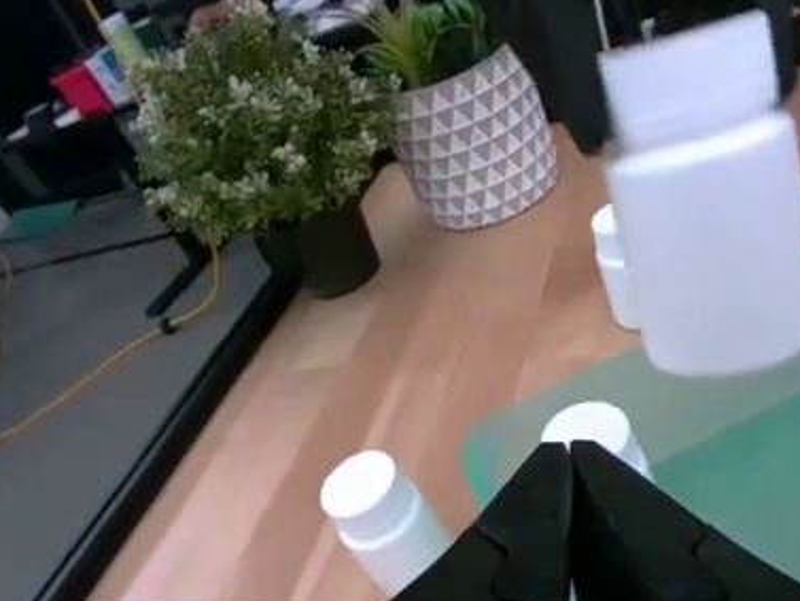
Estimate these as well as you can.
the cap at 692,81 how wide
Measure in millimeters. 19
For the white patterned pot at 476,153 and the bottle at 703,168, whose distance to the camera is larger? white patterned pot
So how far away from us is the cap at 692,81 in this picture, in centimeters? 12.9
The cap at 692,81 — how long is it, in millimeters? 32
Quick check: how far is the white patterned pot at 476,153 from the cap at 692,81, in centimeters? 41.8
